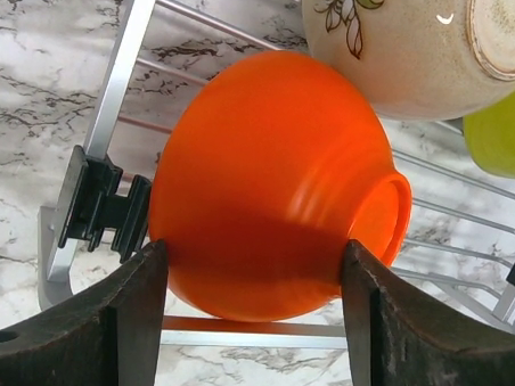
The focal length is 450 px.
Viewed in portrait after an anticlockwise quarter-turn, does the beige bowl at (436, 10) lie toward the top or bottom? top
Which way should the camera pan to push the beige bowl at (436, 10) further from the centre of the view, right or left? left
